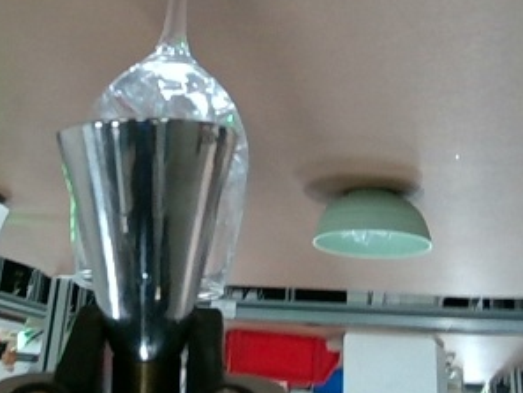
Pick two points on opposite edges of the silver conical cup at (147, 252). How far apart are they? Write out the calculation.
Actual size: about 5.0 cm
Opposite edges: (147, 120), (147, 360)
Size in the image = 360 - 120 = 240 px
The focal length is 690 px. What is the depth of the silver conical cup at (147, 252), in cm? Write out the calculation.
Distance = focal length * actual size / size in the image = 690 * 5.0 / 240 = 14.4 cm
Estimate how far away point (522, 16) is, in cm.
42.5
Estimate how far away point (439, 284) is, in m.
1.296
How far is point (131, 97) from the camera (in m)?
0.303
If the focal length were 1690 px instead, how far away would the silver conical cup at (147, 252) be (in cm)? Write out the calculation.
Distance = focal length * actual size / size in the image = 1690 * 5.0 / 240 = 35.2 cm
